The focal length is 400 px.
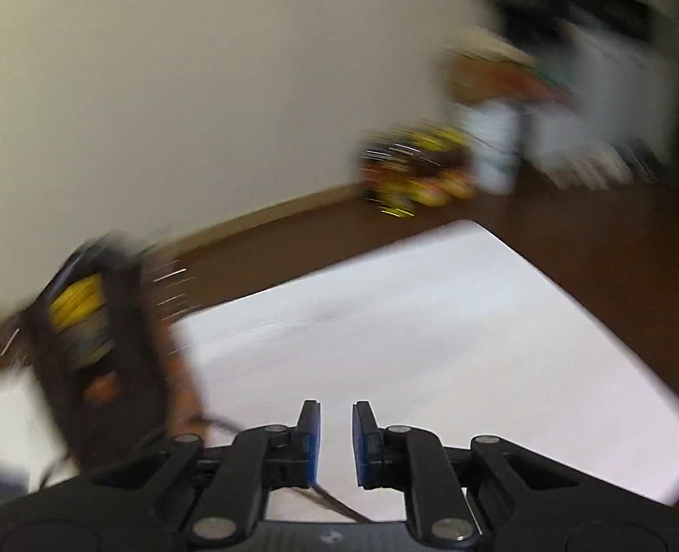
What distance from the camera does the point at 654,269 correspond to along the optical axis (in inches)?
55.73

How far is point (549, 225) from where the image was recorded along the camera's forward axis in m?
1.740

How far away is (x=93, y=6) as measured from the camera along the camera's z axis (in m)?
1.130

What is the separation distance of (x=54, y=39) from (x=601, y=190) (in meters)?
2.824

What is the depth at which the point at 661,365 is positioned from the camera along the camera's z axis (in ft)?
3.385

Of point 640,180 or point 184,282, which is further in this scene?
point 640,180

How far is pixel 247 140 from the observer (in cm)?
176.7

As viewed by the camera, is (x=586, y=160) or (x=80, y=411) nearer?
(x=80, y=411)

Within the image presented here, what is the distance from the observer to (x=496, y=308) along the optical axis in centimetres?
38.7

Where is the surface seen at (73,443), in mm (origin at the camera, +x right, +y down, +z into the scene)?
(-145, 87, 172)

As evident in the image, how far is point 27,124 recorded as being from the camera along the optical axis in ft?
4.057

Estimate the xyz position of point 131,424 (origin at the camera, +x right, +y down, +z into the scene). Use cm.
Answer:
(-10.7, 7.4, 17.8)

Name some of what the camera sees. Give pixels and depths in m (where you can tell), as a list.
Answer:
- small table (441, 330): 0.373 m
- lace strand (332, 501)
- boot (115, 357): 0.185 m

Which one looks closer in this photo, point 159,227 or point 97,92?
point 97,92

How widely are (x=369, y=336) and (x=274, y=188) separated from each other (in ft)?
5.511

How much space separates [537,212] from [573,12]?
1.328 m

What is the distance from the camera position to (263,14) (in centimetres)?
147.5

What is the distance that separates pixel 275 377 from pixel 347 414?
0.078m
